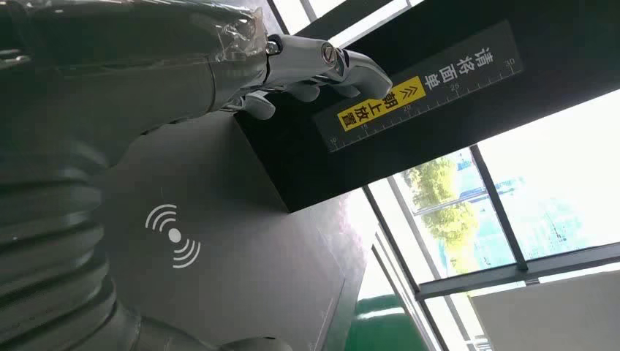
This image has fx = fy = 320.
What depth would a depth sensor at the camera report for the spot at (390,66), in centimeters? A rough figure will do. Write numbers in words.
thirty-one centimetres

